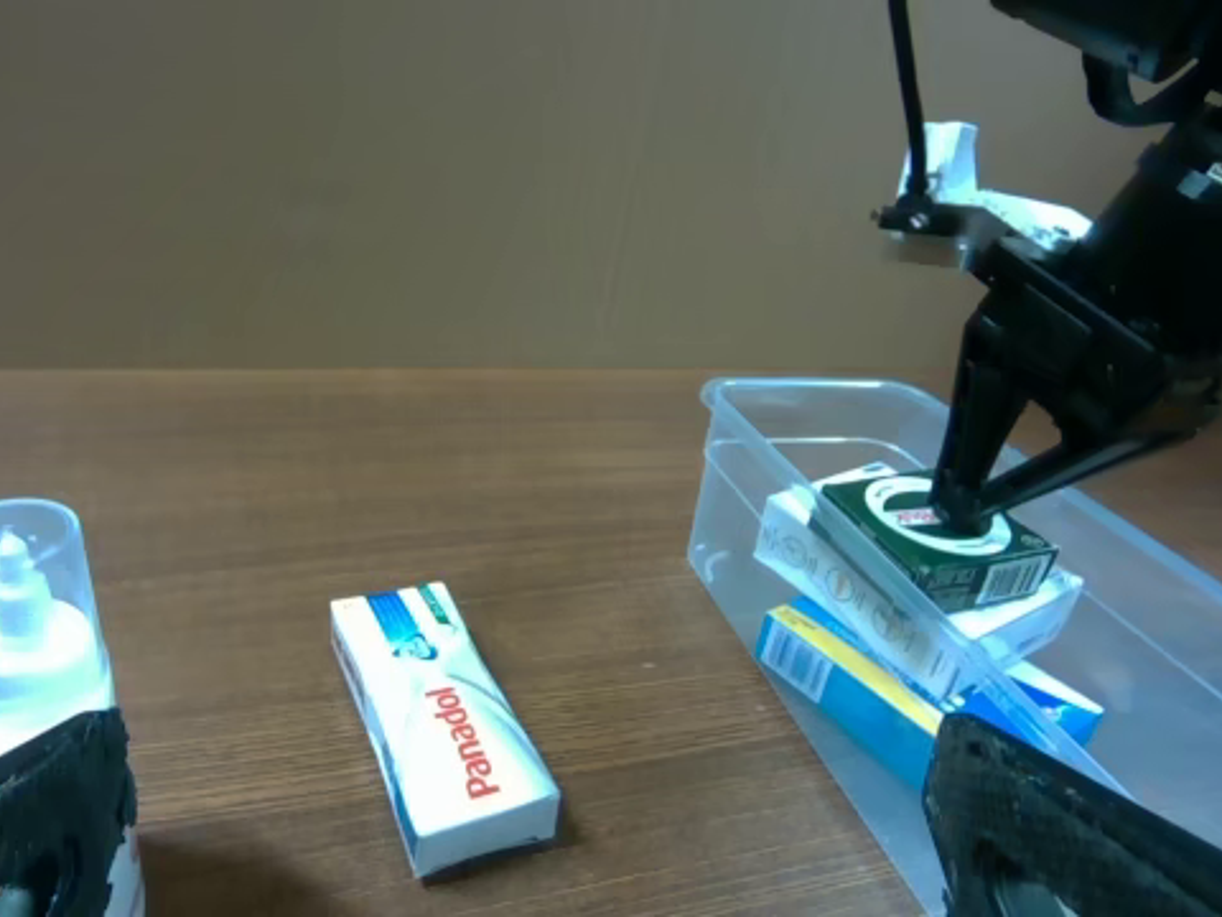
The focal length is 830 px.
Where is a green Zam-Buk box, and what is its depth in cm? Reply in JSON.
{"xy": [971, 571], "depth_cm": 30.9}
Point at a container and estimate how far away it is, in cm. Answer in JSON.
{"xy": [1220, 742], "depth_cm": 29.6}
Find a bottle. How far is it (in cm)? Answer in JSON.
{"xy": [8, 569], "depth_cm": 18.2}
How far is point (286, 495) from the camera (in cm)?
45.8
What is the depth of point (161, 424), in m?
0.511
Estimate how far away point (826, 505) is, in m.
0.315
